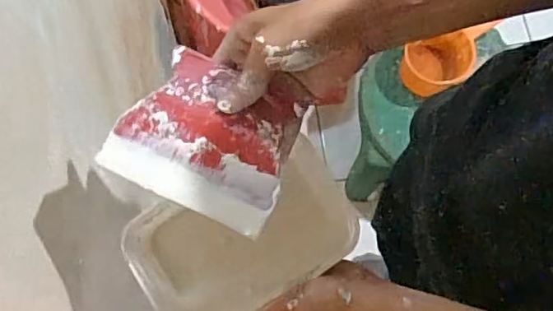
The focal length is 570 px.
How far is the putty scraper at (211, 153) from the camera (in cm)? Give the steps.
Edge pixels: (115, 122), (277, 197)
Actual span ≈ 12.8 cm
Span in pixels = √((277 − 115)² + (197 − 122)²) = 179 px
Distance from the camera = focal length × actual span ÷ span in pixels = 570 × 12.8 ÷ 179 = 40.8 cm
